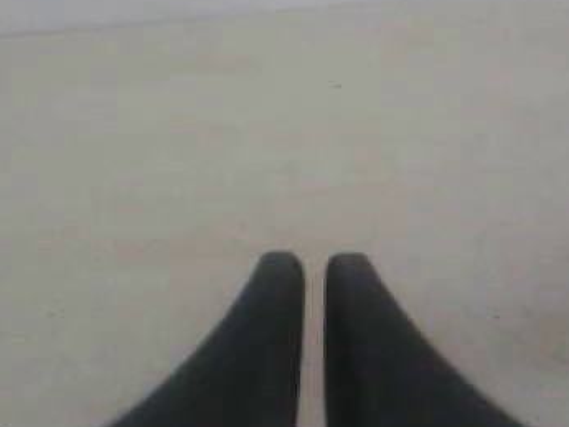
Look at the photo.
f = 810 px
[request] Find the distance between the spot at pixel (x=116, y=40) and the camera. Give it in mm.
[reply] 686
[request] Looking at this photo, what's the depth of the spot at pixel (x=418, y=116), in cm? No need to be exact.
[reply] 53
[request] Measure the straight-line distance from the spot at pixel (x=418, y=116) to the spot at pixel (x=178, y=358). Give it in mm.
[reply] 238
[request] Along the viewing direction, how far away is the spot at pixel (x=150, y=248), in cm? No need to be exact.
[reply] 45
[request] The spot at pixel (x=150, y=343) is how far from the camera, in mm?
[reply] 393
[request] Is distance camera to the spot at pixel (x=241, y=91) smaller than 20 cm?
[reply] no
